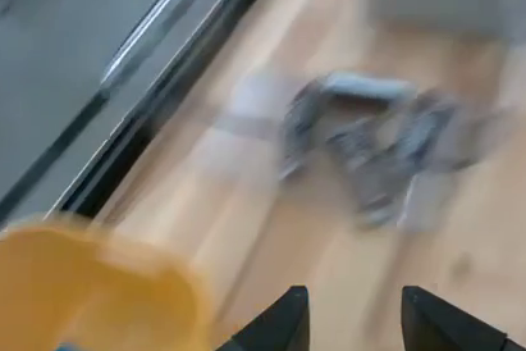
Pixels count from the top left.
**How much distance separates the camera from the yellow bin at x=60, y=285?**
roughly 10.5 inches

**Does the end effector need a leftward or rightward shift to align with the yellow bin?**
left

